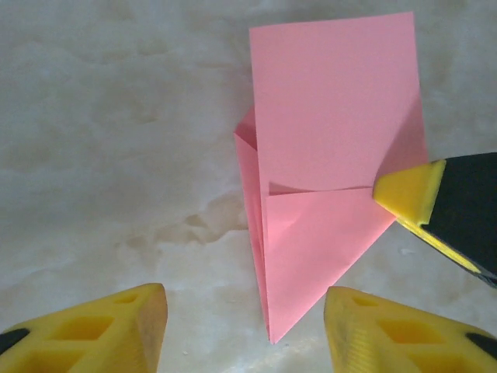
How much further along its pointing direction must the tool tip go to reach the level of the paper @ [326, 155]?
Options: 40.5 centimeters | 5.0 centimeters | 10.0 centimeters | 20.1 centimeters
10.0 centimeters

